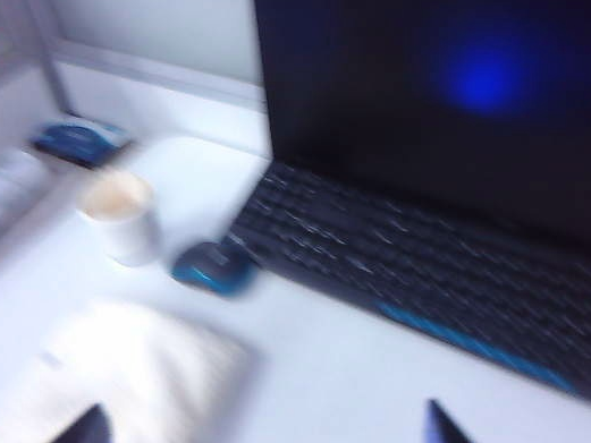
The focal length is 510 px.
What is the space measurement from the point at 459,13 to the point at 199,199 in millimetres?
401

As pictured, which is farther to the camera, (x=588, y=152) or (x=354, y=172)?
(x=354, y=172)

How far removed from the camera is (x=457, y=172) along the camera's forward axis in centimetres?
51.0

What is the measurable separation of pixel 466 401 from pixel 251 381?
199 mm

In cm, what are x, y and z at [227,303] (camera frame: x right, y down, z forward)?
(-7.3, 8.7, 55.9)

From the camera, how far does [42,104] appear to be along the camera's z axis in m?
0.830

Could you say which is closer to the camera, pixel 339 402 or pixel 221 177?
pixel 339 402

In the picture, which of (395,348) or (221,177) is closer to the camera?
(395,348)

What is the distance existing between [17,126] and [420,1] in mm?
660

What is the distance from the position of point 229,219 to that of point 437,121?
268mm

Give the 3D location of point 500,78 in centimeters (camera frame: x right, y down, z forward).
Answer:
(16.8, -11.7, 41.4)

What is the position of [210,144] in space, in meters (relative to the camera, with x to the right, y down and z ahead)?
(-0.123, -0.112, 0.753)

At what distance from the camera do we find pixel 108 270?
1.971 ft

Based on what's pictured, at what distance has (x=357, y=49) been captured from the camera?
0.461 meters

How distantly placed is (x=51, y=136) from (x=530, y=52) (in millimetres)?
726

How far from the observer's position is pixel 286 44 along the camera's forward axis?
1.629ft

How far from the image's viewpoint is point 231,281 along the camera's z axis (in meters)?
0.543

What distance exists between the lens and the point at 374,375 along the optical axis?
491 mm

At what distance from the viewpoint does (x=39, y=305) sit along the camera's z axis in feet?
1.879

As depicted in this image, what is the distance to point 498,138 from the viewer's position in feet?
1.500
